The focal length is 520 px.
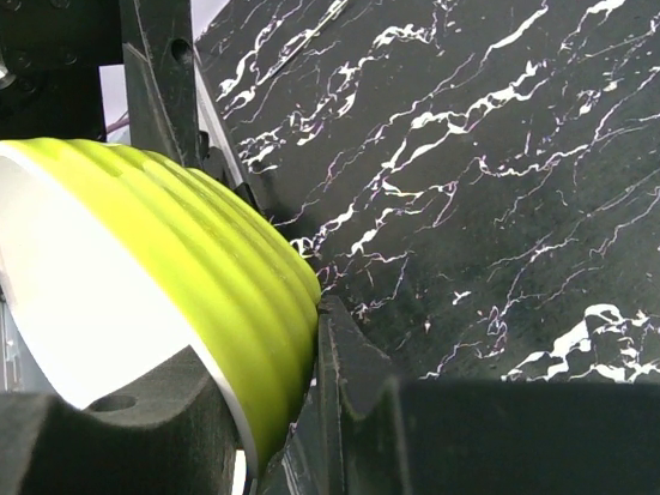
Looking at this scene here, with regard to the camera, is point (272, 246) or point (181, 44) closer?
point (272, 246)

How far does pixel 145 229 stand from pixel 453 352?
0.338 metres

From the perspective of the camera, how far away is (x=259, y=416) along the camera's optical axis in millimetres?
93

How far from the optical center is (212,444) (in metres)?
0.075

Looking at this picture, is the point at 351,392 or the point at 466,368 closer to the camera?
the point at 351,392

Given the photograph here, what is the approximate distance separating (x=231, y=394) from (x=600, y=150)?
0.355 meters

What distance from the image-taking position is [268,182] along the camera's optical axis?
1.813ft

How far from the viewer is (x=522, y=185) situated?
394 millimetres

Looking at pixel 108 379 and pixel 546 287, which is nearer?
pixel 108 379

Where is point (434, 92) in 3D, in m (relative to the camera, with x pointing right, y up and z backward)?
(0.091, 0.136, -0.458)

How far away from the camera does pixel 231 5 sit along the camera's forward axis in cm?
66.8

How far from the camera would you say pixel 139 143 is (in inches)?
7.29

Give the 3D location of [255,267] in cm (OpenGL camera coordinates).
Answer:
(-1.5, -0.4, -10.6)

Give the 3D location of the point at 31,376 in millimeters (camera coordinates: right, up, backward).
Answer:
(-445, -193, -755)

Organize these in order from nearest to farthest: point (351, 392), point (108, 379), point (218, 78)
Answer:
point (351, 392) → point (108, 379) → point (218, 78)

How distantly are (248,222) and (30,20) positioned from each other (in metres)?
0.115

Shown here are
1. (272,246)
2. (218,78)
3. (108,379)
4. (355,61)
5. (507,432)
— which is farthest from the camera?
(218,78)

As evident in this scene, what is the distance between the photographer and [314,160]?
0.521 meters

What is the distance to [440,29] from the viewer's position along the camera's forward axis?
470 millimetres

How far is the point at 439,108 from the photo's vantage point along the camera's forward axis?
0.451 metres

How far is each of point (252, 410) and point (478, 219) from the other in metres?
0.346

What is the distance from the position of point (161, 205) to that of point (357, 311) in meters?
0.363
